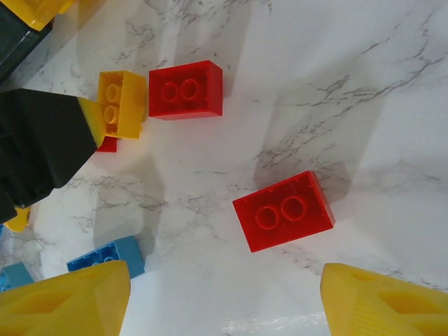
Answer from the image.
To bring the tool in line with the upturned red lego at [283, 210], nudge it right.
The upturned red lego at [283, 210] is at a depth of 15cm.
